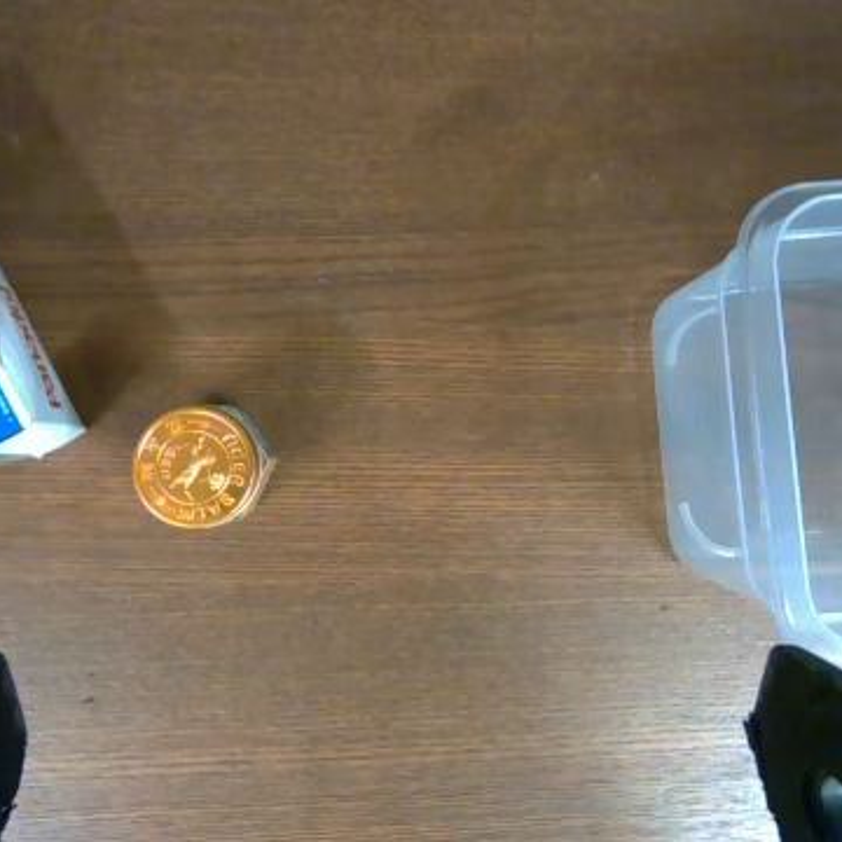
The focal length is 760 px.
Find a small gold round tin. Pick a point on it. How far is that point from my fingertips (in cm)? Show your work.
Where the fingertips would meet: pixel (389, 692), depth: about 9.5 cm
Small gold round tin: pixel (202, 457), depth: about 23.7 cm
Forward = object depth - fingertip depth = 23.7 - 9.5 = 14.2 cm
Right of the fingertips: about -6.0 cm
Down from the fingertips: about -2.3 cm
Straight-line distance = sqrt(forward^2 + right^2 + down^2) = sqrt(14.2^2 + (-6.0)^2 + (-2.3)^2) = 15.6 cm
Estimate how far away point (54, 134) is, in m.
0.295
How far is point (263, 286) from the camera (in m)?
0.296
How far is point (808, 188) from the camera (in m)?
0.204
